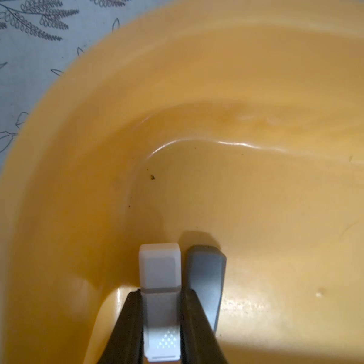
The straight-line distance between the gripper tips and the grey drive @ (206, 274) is 25 millimeters.
